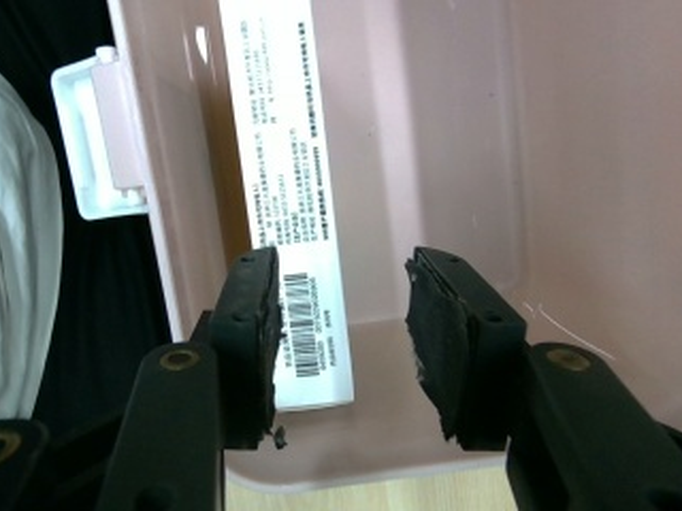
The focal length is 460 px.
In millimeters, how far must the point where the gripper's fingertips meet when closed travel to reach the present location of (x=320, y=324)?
47

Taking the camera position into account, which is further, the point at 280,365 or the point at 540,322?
the point at 540,322

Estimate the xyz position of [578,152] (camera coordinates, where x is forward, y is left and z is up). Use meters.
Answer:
(0.201, -0.099, 0.043)

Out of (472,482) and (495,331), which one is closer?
(495,331)

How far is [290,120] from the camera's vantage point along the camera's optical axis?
0.146m

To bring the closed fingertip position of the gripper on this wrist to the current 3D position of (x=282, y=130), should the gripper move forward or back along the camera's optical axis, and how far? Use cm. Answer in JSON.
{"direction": "forward", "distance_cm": 3.4}

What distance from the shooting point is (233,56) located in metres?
0.142

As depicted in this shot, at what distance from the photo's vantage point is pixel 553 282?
235 millimetres

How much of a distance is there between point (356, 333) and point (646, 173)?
139mm

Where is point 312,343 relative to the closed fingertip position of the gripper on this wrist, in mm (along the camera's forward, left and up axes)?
(44, 10, -24)

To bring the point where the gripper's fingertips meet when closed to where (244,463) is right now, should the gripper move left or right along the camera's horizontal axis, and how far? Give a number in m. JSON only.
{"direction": "left", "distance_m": 0.029}

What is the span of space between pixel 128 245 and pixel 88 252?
31mm

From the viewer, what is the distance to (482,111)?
24.2 cm

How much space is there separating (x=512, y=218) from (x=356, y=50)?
0.389 feet

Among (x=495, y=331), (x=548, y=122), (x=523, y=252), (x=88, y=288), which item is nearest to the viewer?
(x=495, y=331)

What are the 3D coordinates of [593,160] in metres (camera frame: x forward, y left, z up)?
(0.191, -0.100, 0.038)

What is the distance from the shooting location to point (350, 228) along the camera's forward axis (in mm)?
247

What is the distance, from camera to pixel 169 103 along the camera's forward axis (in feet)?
0.441

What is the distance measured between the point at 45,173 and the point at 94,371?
0.153 m

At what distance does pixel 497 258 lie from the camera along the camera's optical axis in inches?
10.01

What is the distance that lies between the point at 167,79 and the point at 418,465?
137mm

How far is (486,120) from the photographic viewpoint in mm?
243

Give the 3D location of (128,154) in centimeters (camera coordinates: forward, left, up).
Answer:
(11.6, 5.5, 2.6)

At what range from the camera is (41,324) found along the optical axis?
31.5 cm

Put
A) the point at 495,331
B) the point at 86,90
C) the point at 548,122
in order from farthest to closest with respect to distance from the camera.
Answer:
the point at 548,122
the point at 86,90
the point at 495,331

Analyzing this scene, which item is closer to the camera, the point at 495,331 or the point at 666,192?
the point at 495,331

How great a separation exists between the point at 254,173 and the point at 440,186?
127 mm
